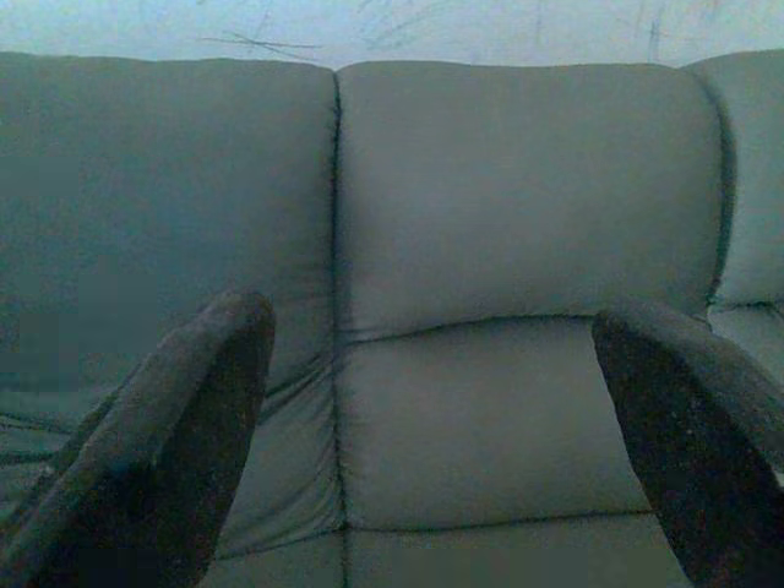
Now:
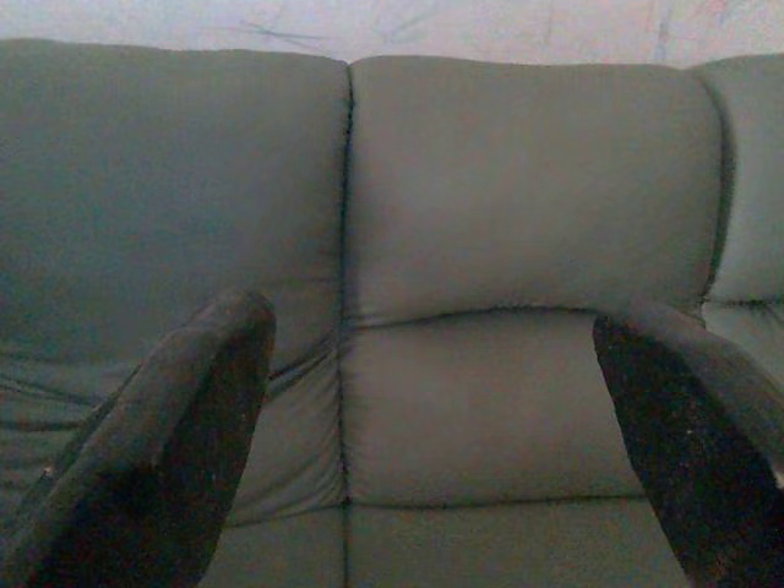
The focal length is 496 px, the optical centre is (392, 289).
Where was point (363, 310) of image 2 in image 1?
[356, 324]
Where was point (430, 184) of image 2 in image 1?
[422, 192]
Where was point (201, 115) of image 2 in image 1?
[182, 127]
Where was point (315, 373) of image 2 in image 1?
[308, 391]
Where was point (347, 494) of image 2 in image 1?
[345, 518]
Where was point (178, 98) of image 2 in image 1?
[157, 110]
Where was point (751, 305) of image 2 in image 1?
[759, 307]
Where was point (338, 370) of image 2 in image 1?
[332, 388]
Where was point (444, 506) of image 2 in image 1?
[447, 527]
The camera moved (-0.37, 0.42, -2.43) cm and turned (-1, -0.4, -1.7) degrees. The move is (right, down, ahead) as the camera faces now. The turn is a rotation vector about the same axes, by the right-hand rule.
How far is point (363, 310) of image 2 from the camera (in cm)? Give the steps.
Same point in image 1: (356, 324)
Lens distortion: small
Corrected for the turn = (356, 324) rotated by (1, 0.4, 1.7) degrees = (359, 314)
Parallax in x = 359 - 363 = -4 px, too small to triangulate
Depth ≈ 65.9 cm
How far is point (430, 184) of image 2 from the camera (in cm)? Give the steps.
Same point in image 1: (422, 192)
Lens distortion: small
Corrected for the turn = (422, 192) rotated by (1, 0.4, 1.7) degrees = (429, 184)
Parallax in x = 429 - 430 = -1 px, too small to triangulate
Depth ≈ 61.1 cm
